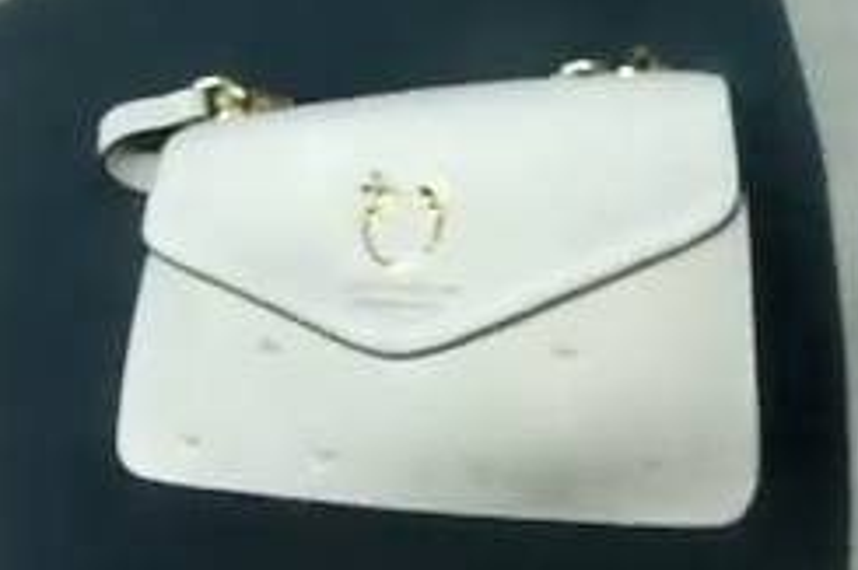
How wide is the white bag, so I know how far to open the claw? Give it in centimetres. 12.3
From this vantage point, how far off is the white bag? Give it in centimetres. 20.2
